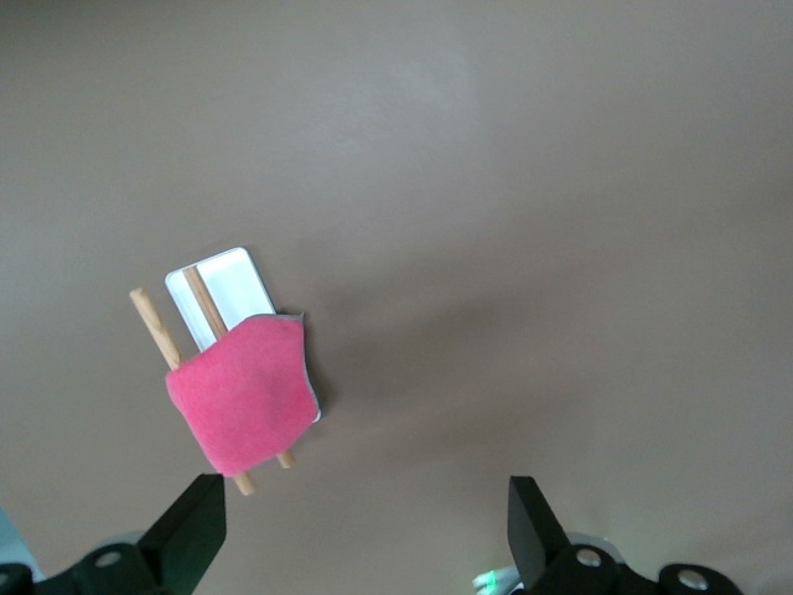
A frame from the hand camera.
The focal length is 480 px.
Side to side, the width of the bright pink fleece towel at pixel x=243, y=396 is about 5.2 inches.
